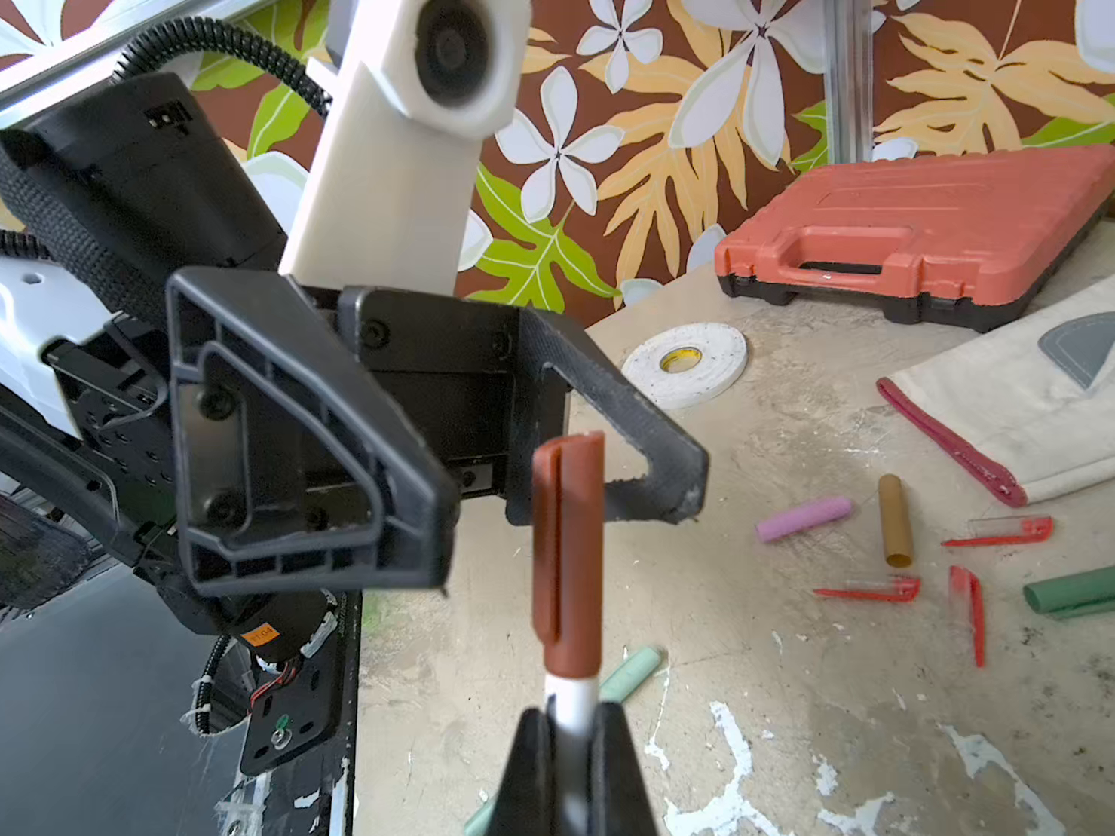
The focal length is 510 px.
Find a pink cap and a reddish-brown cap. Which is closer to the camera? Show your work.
Pink cap: pixel (813, 513), depth ≈ 32.2 cm
Reddish-brown cap: pixel (568, 497), depth ≈ 9.0 cm
Comparison: 9.0 < 32.2
Answer: reddish-brown cap
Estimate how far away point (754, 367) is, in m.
0.464
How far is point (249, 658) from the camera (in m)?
0.417
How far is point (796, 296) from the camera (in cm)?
51.7
